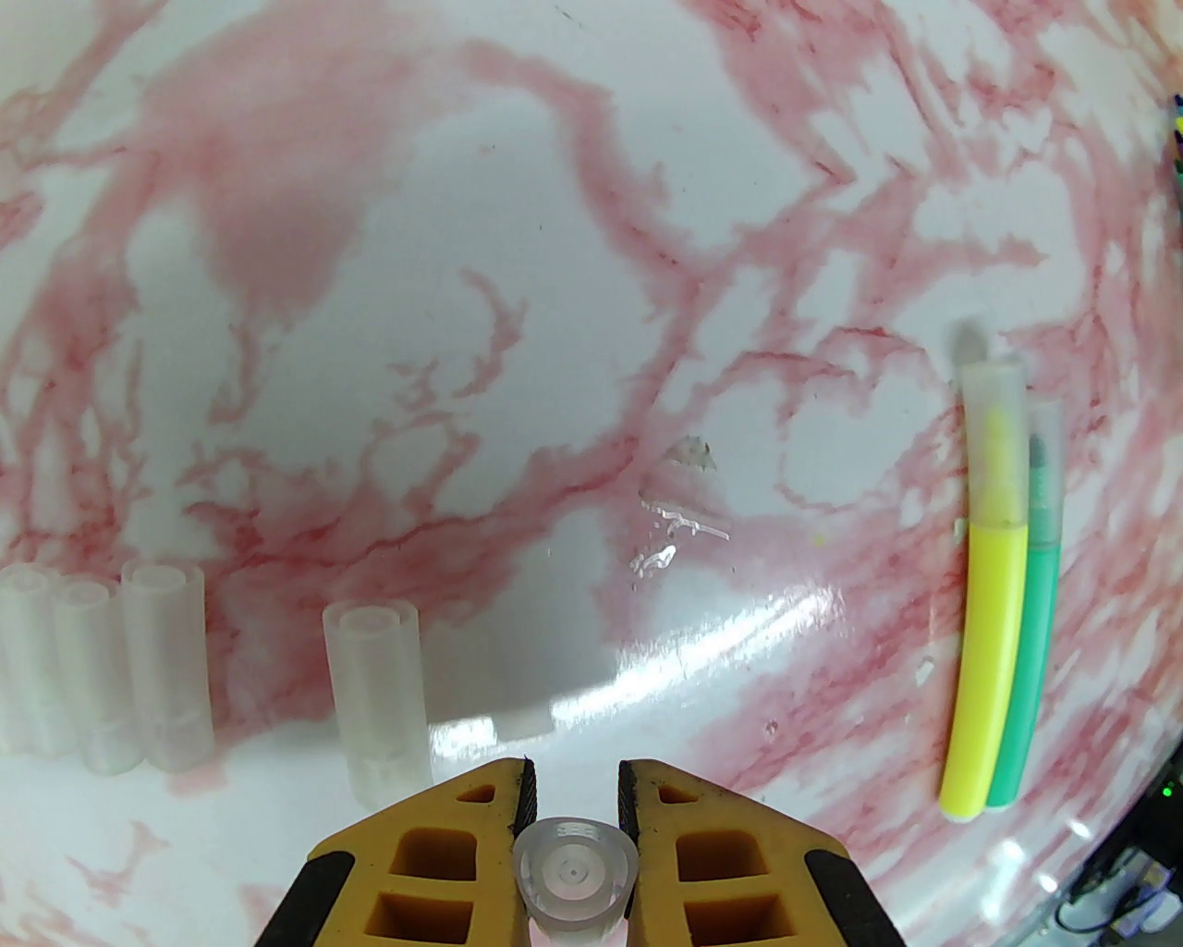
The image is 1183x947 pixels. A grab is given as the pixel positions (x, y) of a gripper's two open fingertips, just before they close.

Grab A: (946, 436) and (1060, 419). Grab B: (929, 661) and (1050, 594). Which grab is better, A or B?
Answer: B

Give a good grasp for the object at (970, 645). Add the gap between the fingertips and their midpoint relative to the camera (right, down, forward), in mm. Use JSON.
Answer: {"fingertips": [[910, 667], [1062, 559]], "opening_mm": 64, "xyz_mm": [107, 33, 128]}

